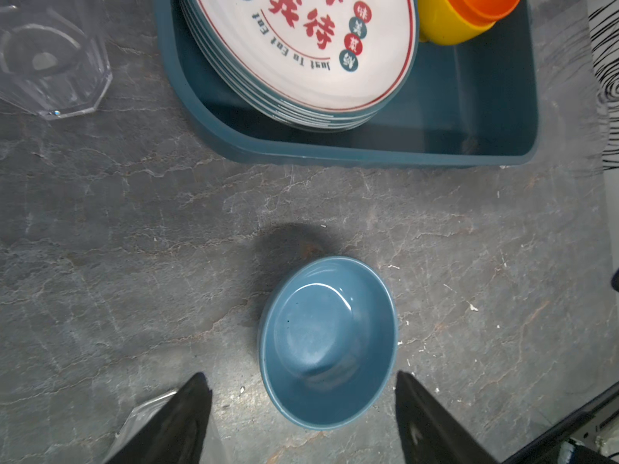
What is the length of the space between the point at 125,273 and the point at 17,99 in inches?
4.61

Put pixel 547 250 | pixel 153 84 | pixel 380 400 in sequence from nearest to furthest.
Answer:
pixel 153 84 < pixel 380 400 < pixel 547 250

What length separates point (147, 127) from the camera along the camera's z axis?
0.185 m

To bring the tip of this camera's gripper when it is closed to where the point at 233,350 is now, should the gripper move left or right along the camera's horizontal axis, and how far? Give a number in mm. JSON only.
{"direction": "left", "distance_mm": 57}

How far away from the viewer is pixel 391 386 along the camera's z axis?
265 millimetres

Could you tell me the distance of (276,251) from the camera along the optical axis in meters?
0.221

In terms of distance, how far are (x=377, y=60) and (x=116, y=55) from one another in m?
0.204

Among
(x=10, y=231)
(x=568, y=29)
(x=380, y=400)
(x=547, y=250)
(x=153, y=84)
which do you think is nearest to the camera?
(x=10, y=231)

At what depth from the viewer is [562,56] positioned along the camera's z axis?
0.466 m

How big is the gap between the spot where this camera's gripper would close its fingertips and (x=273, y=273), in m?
0.130

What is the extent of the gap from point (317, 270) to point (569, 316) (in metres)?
0.475

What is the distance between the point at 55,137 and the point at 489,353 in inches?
18.55

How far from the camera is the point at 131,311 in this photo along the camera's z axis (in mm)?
173

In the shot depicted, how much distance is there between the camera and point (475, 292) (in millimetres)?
328

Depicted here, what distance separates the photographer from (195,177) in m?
0.197

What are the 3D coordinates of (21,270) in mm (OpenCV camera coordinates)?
(-174, 21, 151)

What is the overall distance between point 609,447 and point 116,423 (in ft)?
2.289

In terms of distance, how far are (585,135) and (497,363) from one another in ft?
1.439

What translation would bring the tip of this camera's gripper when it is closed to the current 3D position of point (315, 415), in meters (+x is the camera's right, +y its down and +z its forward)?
(0.007, 0.073, 0.094)

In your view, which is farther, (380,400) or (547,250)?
(547,250)

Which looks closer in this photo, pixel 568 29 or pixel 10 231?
pixel 10 231

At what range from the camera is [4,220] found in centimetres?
14.9

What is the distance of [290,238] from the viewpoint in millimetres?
228

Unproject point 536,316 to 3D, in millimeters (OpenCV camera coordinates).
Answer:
(328, 114, 382)

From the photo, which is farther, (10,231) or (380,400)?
(380,400)

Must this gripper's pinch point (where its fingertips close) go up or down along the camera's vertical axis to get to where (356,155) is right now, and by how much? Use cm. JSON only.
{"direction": "up", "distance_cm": 10.0}

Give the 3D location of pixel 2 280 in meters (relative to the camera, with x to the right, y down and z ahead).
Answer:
(-0.181, 0.027, 0.147)
